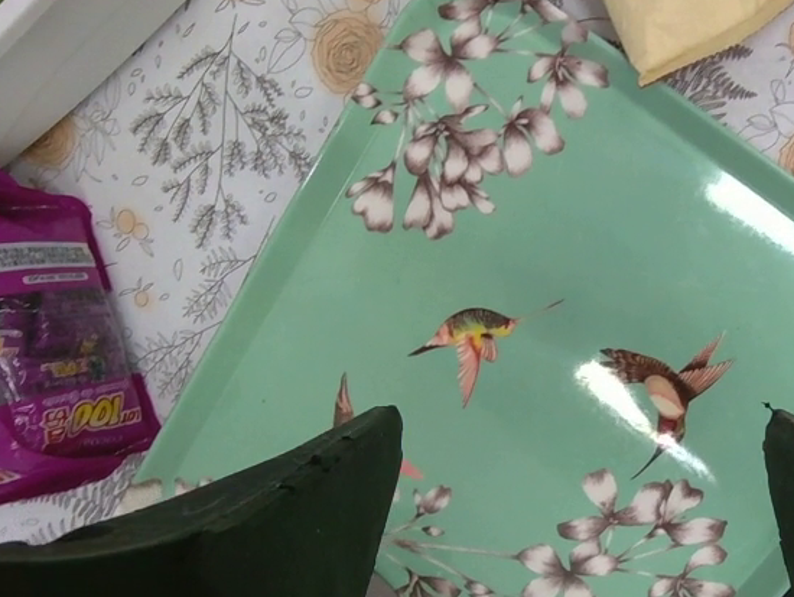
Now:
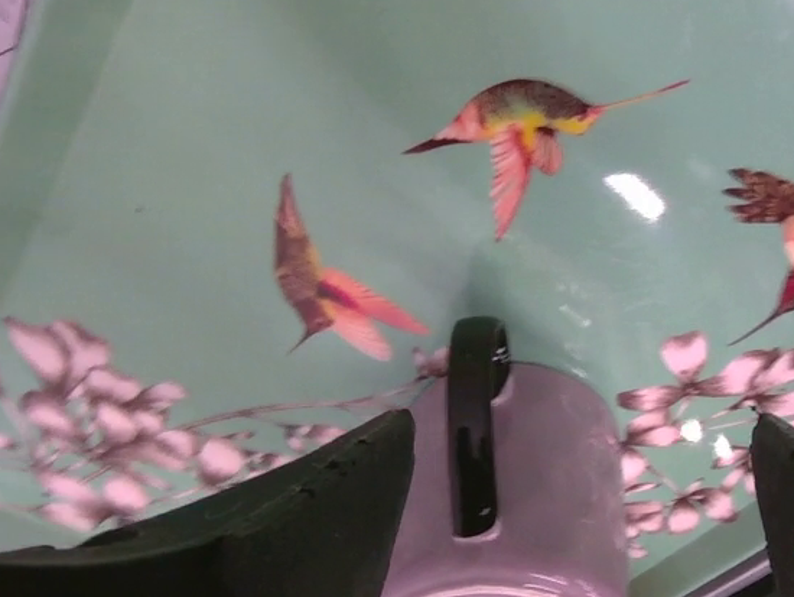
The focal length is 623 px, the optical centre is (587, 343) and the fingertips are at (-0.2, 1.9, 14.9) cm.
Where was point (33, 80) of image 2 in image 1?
[229, 330]
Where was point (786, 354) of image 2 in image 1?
[677, 485]
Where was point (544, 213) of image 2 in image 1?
[491, 387]
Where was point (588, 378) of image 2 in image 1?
[533, 514]
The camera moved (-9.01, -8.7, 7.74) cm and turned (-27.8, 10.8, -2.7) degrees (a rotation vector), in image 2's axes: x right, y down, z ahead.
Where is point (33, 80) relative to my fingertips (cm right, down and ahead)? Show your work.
Same point in image 1: (229, 330)
Lens distortion: small
Without the rotation = (229, 330) rotated by (27.8, -10.8, 2.7) degrees = (-22, -62)
Disparity in y = -62 - 80 = -142 px
Pixels from centre = -62 - 343 = -405 px
Depth = (focal length × move down - pixels from centre × move ahead) / disparity = (623 × (-8.7) - (-405) × 7.74) / (-142) = (-5420.1 - (-3134.7)) / (-142) = -2285.4 / (-142) = 16.1 cm
Right of the camera ≈ -14.5 cm
Down from the camera ≈ -6.9 cm
From the fingertips = (right, down, depth) - fingertips = (-14.5, -6.9, 16.1) - (-0.2, 1.9, 14.9) = (-14.3, -8.8, 1.2) cm
Between the fingers? no
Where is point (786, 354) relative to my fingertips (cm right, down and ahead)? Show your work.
Same point in image 1: (677, 485)
Lens distortion: small
Without the rotation = (677, 485) rotated by (27.8, -10.8, 2.7) degrees = (557, 177)
Disparity in x = 557 - 786 = -229 px
Pixels from centre = 557 - 587 = -30 px
Depth = (focal length × move right - pixels from centre × move ahead) / disparity = (623 × (-9.01) - (-30) × 7.74) / (-229) = (-5613.23 - (-232.2)) / (-229) = -5381.03 / (-229) = 23.5 cm
Right of the camera = (x - centre x) × depth / focal length = (786 - 587) × 23.5 / 623 = 7.5 cm
Down from the camera = (y - centre y) × depth / focal length = (354 - 343) × 23.5 / 623 = 0.4 cm
From the fingertips = (right, down, depth) - fingertips = (7.5, 0.4, 23.5) - (-0.2, 1.9, 14.9) = (7.7, -1.5, 8.6) cm
Between the fingers? no
